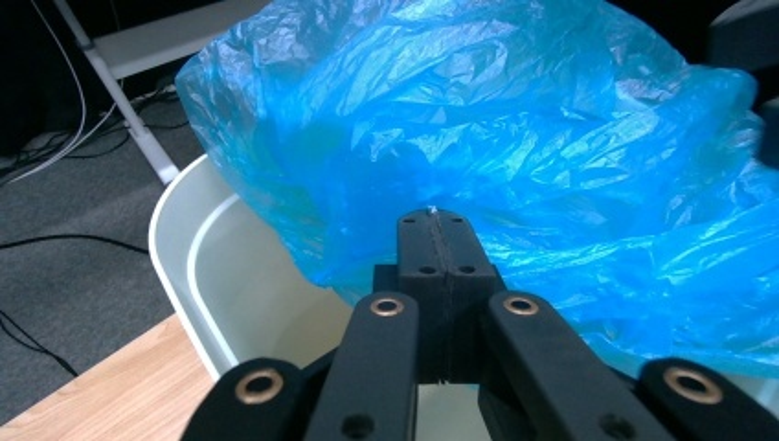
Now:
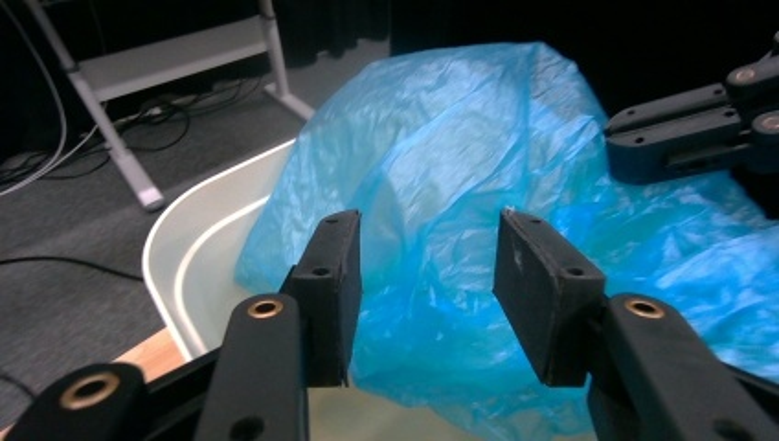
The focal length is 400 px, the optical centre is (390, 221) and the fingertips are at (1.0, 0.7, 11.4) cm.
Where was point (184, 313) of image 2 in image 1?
[197, 295]
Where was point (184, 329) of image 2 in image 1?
[195, 312]
